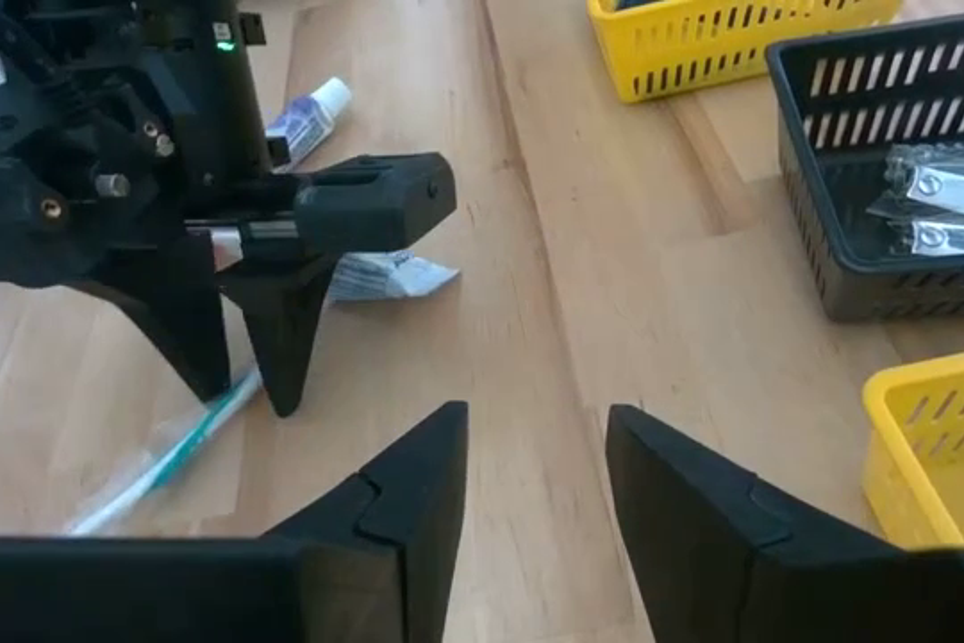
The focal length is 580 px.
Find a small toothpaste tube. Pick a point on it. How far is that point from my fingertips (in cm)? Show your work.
Where the fingertips would meet: pixel (551, 425), depth ≈ 10.9 cm
Small toothpaste tube: pixel (309, 116), depth ≈ 32.1 cm
Forward = object depth - fingertip depth = 32.1 - 10.9 = 21.2 cm
Right of the fingertips ≈ -11.4 cm
Down from the fingertips ≈ -13.4 cm
Straight-line distance = sqrt(forward^2 + right^2 + down^2) = sqrt(21.2^2 + (-11.4)^2 + (-13.4)^2) = 27.5 cm
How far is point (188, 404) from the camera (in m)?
0.252
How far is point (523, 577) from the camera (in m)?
0.191
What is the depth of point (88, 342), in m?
0.285
